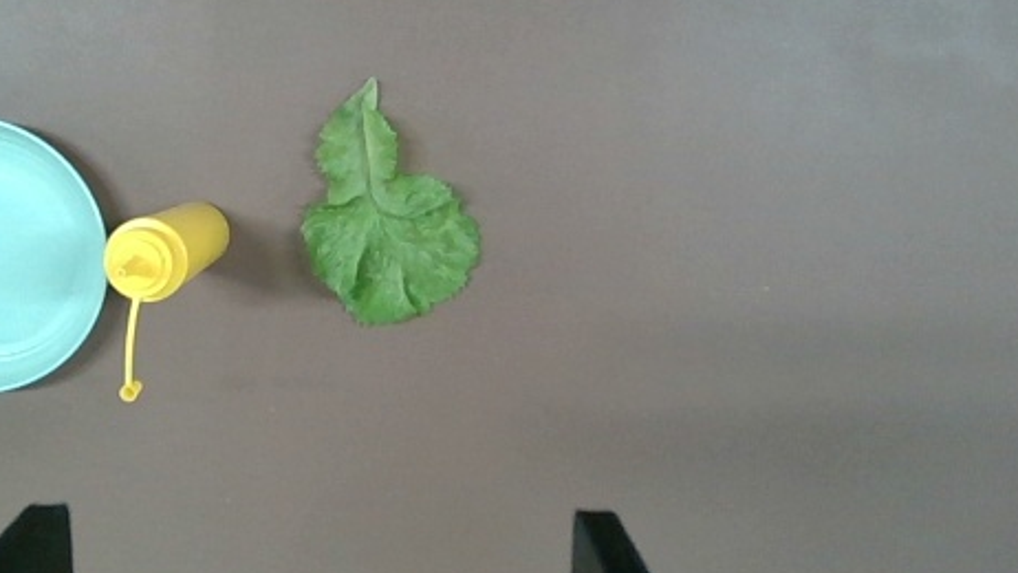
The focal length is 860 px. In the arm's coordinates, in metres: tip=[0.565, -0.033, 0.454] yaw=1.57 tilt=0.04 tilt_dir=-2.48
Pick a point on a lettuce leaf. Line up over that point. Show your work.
Lettuce leaf: at (393, 239)
Spot straight below the gripper: (381, 251)
Offset right in the image: about 0.009 m
Offset up in the image: about 0.008 m
Image right, in the arm's axes = (cos(yaw), sin(yaw)) = (cos(1.57), sin(1.57)) = (0.001, 1.000)
Image up, in the arm's axes = (-sin(yaw), cos(yaw)) = (-1.000, 0.001)
Move = offset right * image right + offset up * image up = 0.009 * (0.001, 1.000) + 0.008 * (-1.000, 0.001) = (-0.008, 0.009) m
New position = tip + move = (0.565, -0.033) + (-0.008, 0.009) = (0.557, -0.024) m
Length of the move = sqrt((-0.008)^2 + 0.009^2) = 0.012 m
Already lined up (within 0.02 m)? 0.012 < 0.02, so yes
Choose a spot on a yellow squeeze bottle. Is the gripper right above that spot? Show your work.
Yellow squeeze bottle: at (153, 254)
Spot straight below the gripper: (381, 251)
Offset right in the image: about -0.121 m
Offset up in the image: about 0.017 m
Image right, in the arm's axes = (cos(yaw), sin(yaw)) = (cos(1.57), sin(1.57)) = (0.001, 1.000)
Image up, in the arm's axes = (-sin(yaw), cos(yaw)) = (-1.000, 0.001)
Move = offset right * image right + offset up * image up = -0.121 * (0.001, 1.000) + 0.017 * (-1.000, 0.001) = (-0.017, -0.121) m
New position = tip + move = (0.565, -0.033) + (-0.017, -0.121) = (0.548, -0.154) m
Length of the move = sqrt((-0.017)^2 + (-0.121)^2) = 0.122 m
Lined up (within 0.02 m)? 0.122 >= 0.02, so no
